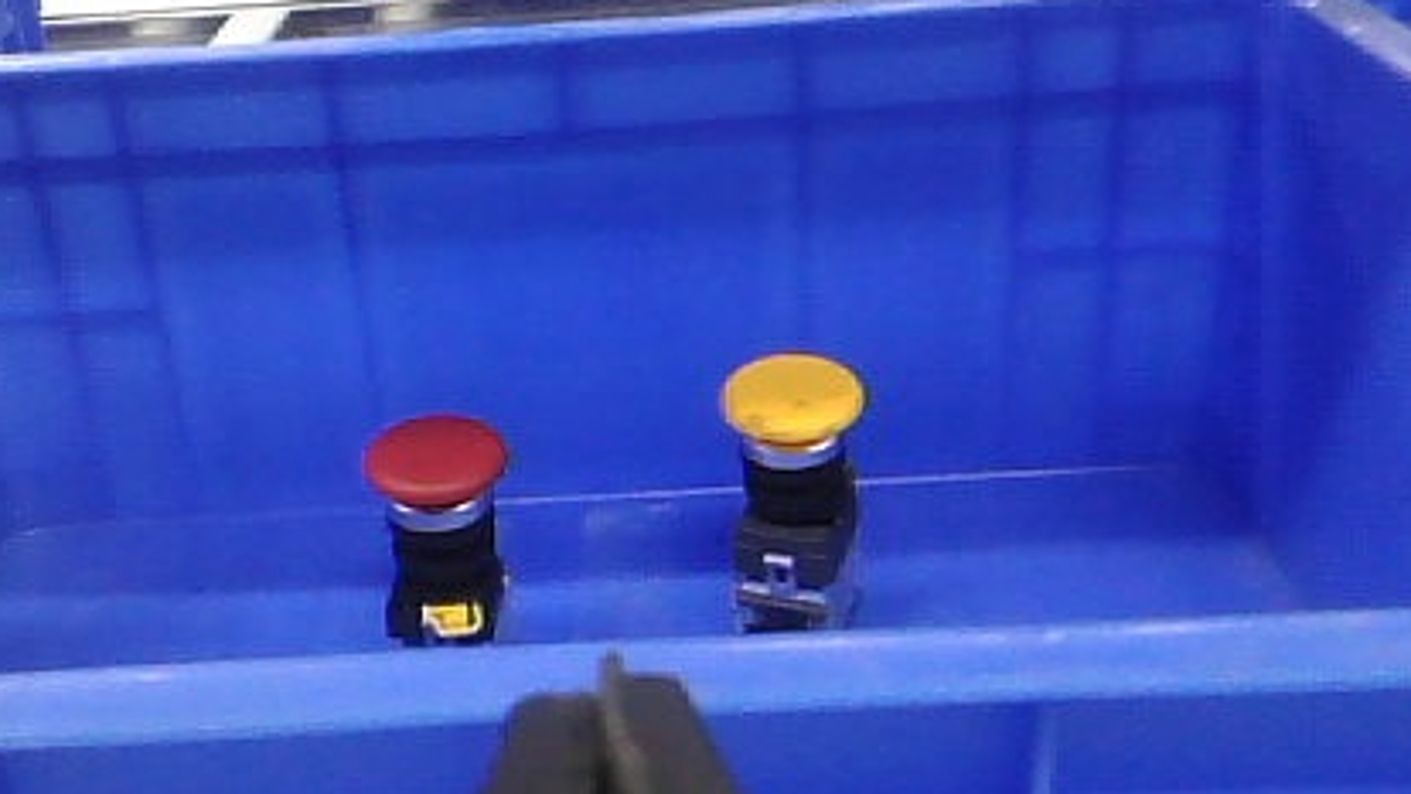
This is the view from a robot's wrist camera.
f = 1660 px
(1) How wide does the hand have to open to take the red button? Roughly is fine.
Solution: 38 mm
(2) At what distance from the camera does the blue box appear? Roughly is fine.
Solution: 214 mm
